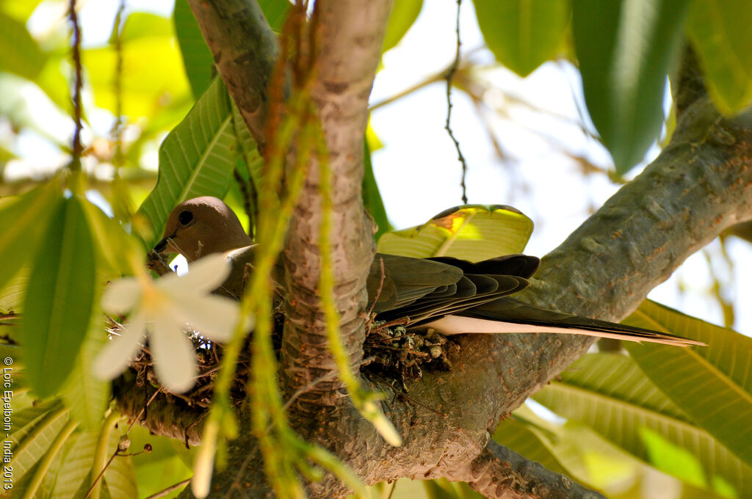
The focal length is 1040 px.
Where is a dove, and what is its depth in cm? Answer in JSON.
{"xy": [406, 282], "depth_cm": 52.9}
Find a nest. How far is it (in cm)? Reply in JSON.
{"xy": [378, 348], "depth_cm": 52.9}
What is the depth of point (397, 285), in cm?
52.9
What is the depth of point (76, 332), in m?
0.349
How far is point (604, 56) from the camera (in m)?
0.345
